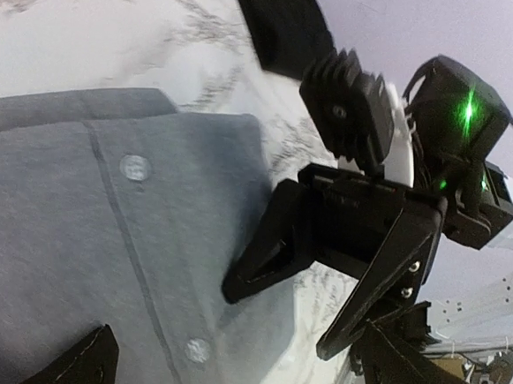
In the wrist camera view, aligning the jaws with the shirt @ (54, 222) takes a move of 7.1 cm to the left and 3.5 cm up.
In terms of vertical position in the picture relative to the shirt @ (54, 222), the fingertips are further down.
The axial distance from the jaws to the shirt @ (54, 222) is 2.3 cm.
